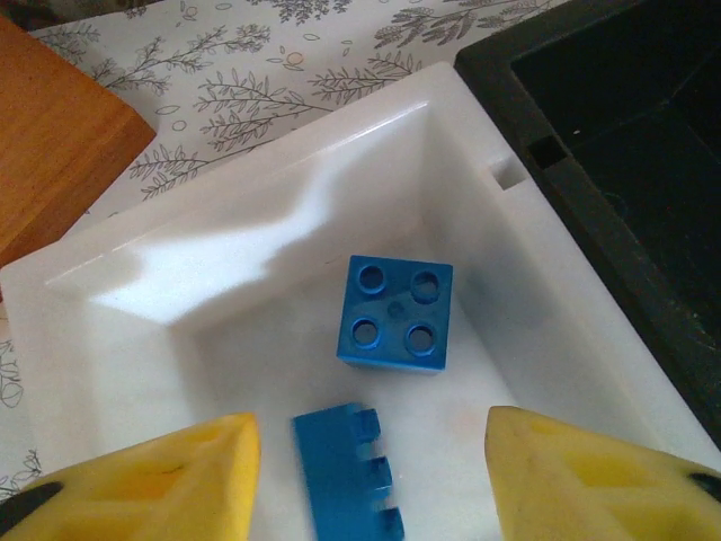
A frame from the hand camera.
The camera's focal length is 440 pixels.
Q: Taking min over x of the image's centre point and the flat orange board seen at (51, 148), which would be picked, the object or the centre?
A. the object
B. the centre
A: A
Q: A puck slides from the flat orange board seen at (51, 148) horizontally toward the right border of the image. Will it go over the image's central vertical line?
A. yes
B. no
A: A
